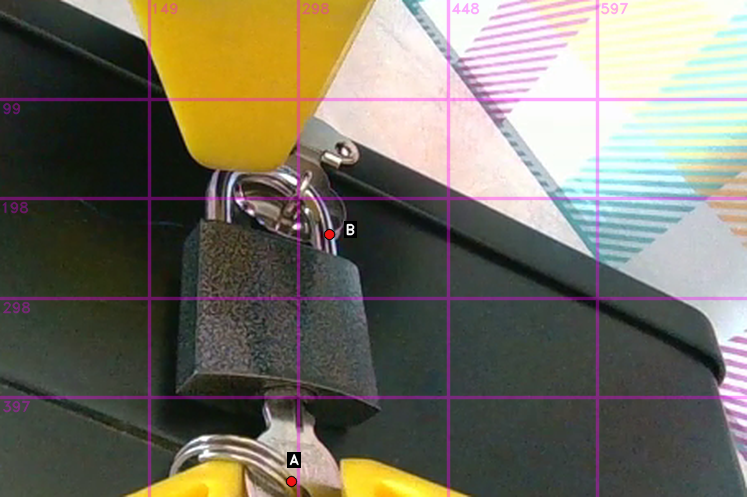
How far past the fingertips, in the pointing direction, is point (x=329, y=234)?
46 millimeters
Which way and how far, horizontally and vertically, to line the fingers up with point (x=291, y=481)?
left 0 millimeters and up 4 millimeters
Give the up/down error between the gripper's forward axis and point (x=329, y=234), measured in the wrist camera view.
up 21 millimeters
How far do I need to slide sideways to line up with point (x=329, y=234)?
right 7 millimeters
